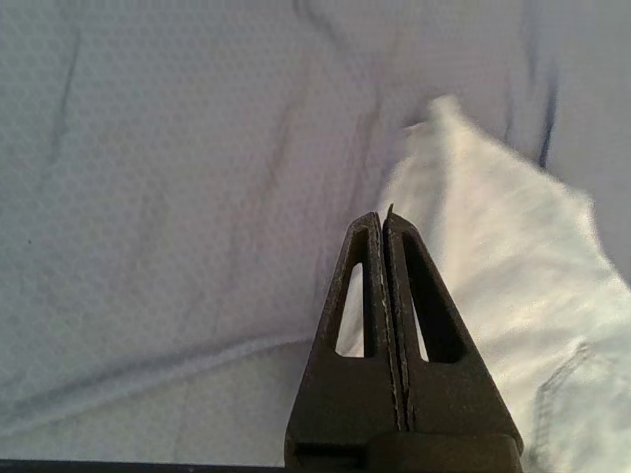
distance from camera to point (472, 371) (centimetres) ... 7.9
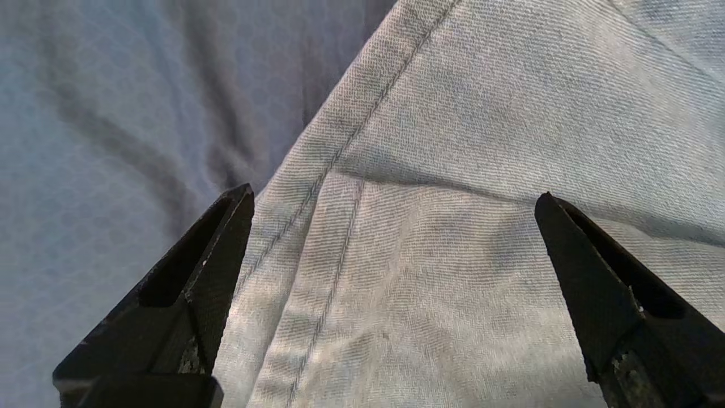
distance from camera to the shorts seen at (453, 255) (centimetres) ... 14.8
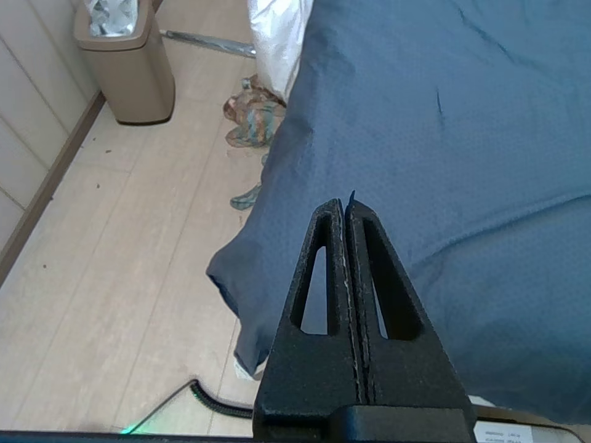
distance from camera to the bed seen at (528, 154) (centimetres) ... 46.0
